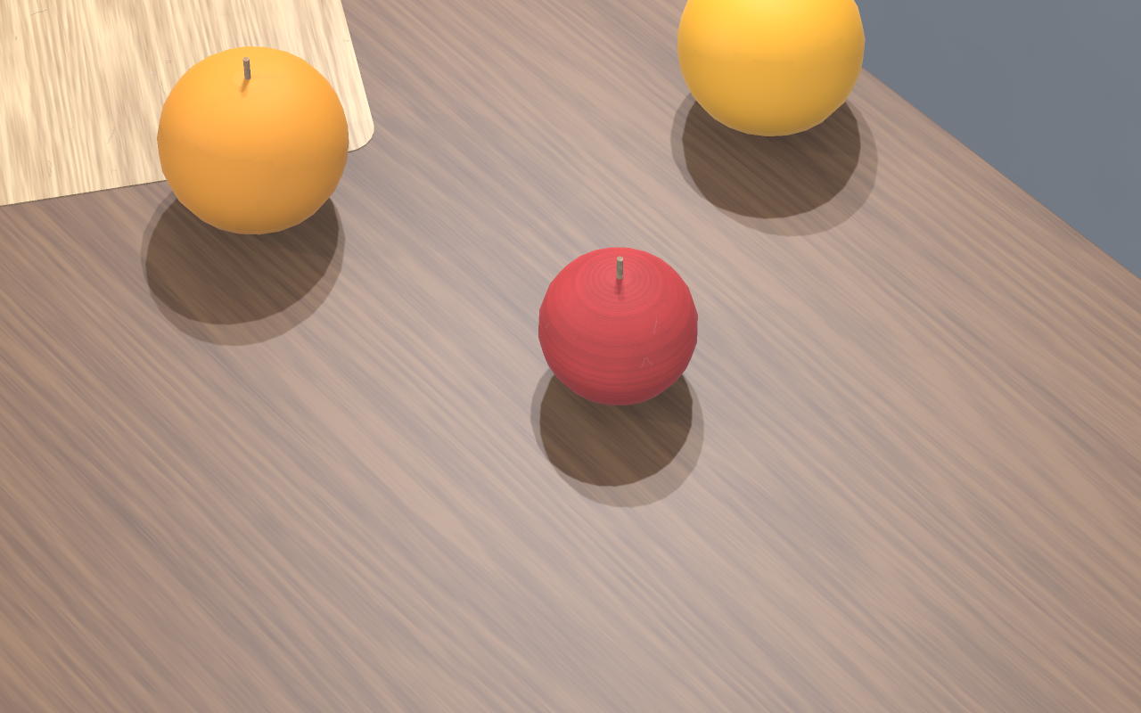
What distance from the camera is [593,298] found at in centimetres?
131.6

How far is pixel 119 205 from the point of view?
142.1cm

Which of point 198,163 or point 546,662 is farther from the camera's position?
point 198,163

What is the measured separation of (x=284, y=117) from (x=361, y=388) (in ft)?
0.363

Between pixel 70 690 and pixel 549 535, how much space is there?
0.188m

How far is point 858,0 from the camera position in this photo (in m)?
2.029

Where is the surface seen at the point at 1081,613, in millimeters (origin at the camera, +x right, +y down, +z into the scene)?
(190, 96, 1288)

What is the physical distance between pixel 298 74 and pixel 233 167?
1.88 inches

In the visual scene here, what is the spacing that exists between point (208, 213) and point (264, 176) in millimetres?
32

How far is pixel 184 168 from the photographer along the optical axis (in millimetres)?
1370

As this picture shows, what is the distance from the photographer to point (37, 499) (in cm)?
132.0

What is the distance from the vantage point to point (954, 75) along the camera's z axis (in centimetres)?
199.3

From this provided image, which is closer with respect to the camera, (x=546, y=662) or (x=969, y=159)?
(x=546, y=662)

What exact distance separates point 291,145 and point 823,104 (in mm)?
220

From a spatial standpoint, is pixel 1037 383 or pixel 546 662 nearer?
pixel 546 662

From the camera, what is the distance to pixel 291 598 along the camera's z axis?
129.0 centimetres

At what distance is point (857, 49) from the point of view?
1.418 meters

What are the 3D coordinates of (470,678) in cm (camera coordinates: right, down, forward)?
(-3.7, 11.8, 126.7)

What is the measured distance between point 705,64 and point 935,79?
0.621 metres

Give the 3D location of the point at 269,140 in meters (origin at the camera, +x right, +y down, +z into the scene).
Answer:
(-0.118, -0.085, 1.359)

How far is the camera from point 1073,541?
1.311 m
